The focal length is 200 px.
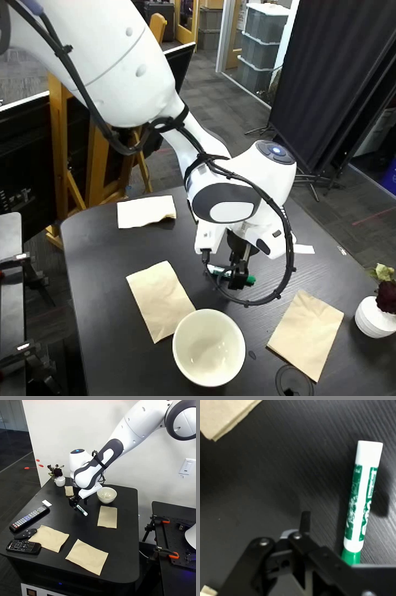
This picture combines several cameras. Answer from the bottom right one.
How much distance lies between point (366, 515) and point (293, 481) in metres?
0.07

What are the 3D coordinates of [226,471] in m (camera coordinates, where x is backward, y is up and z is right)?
(-0.170, 0.021, -0.058)

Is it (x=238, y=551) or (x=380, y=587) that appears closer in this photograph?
(x=380, y=587)

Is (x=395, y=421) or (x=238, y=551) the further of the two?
(x=238, y=551)

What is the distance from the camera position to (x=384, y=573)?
0.288 ft

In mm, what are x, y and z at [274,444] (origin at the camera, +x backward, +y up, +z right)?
(-160, 42, -18)

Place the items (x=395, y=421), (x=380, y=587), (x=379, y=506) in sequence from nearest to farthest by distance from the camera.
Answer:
1. (x=380, y=587)
2. (x=395, y=421)
3. (x=379, y=506)

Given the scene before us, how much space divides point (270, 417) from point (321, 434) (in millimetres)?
40

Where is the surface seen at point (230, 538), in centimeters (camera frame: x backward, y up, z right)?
(-18.9, -3.7, -6.1)

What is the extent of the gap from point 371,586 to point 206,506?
0.15 meters

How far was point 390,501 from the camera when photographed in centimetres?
16.6

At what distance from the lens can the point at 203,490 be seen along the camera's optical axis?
17.7 centimetres

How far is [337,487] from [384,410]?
69 millimetres

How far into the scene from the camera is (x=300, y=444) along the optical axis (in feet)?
0.52

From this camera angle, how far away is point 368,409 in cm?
14.6

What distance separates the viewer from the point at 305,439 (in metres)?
0.16

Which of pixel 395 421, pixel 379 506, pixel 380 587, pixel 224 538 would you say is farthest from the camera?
pixel 224 538

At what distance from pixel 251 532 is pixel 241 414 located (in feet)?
0.32

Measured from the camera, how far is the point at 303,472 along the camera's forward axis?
0.541 ft

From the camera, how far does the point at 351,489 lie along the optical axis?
0.16 metres

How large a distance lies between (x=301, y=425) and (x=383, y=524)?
0.11 meters

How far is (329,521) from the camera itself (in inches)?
6.95
